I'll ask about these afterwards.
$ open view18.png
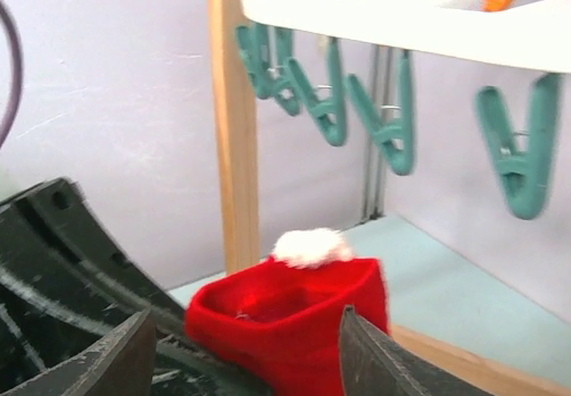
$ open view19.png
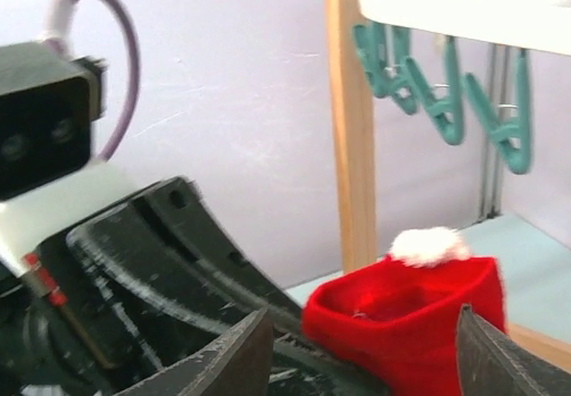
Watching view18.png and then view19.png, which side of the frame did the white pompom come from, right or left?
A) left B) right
A
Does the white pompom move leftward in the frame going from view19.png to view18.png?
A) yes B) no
A
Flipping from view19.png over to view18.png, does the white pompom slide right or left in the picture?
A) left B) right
A
